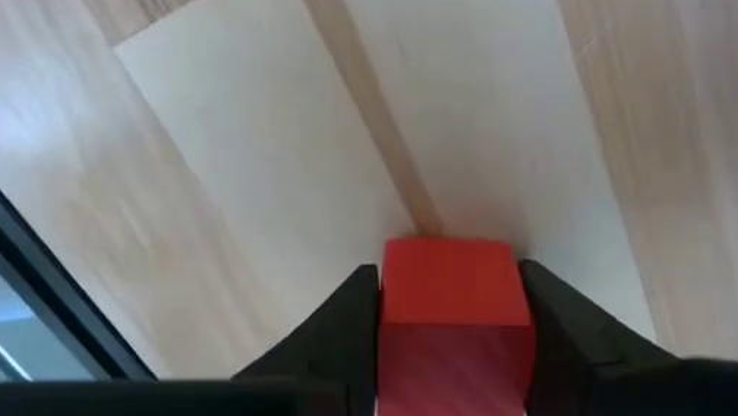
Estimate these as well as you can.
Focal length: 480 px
<question>How far does the red cube near (450, 331) lie from the point of view of this shot?</question>
<answer>8.1 cm</answer>
<question>Give me the direct distance from point (8, 397) to point (582, 279).</question>
<answer>10.3 cm</answer>
<question>Please tell me the depth of point (41, 95) as seen from the camera.</question>
<answer>10.6 cm</answer>
<question>What's the camera depth reading for point (492, 208)?</question>
<answer>10.2 cm</answer>
<question>For this image, determine the depth of point (450, 268).</question>
<answer>9.6 cm</answer>
<question>farther from camera: point (8, 397) or point (582, 279)?</question>
<answer>Point (582, 279)</answer>
